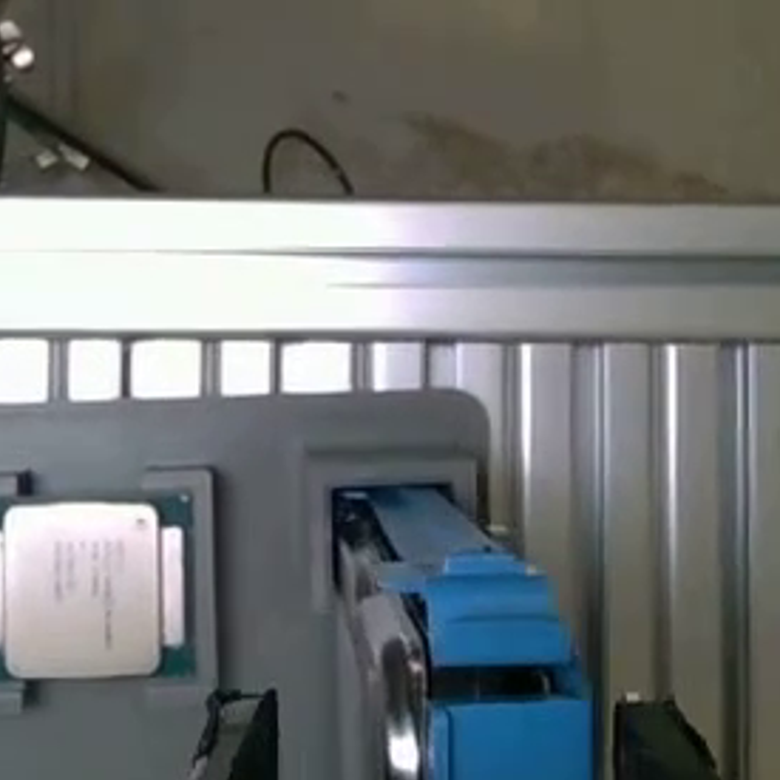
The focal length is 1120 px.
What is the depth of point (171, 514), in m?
0.278
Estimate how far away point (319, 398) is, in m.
0.292
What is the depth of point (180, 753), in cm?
28.4
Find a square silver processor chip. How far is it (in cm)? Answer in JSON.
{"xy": [80, 560], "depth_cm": 27.0}
